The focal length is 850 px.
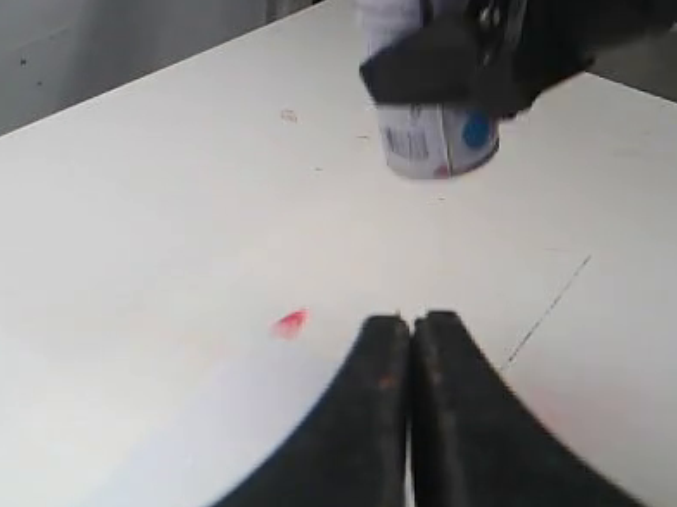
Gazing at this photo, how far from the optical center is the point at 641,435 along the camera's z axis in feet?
1.566

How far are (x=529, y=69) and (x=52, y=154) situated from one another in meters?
0.453

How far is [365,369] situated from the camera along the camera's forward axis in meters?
0.099

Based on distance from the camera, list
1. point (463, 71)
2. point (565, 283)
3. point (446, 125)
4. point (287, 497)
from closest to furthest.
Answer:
point (287, 497) → point (463, 71) → point (446, 125) → point (565, 283)

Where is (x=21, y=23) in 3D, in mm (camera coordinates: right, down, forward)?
(-377, -277, 1035)

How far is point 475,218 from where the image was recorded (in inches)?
24.95

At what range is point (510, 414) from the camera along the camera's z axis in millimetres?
88

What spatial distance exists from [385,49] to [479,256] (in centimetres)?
27.9

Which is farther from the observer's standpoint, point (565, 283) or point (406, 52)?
point (565, 283)

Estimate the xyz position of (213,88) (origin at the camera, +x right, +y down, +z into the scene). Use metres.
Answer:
(-0.113, -0.149, 0.770)

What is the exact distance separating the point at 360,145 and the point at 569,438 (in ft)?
1.054

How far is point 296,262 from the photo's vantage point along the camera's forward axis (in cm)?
57.7

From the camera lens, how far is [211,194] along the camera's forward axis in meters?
0.635

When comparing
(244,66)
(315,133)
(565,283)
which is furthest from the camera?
(244,66)

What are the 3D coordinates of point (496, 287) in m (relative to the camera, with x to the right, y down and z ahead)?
(0.107, 0.023, 0.572)

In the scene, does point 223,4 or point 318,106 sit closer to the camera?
point 318,106

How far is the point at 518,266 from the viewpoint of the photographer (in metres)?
0.590

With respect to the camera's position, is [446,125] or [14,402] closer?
[446,125]

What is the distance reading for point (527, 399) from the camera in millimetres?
494

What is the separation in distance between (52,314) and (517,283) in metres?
0.295

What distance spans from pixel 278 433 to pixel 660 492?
0.661ft

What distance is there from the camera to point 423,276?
0.575 metres

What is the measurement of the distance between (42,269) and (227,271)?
0.114 metres
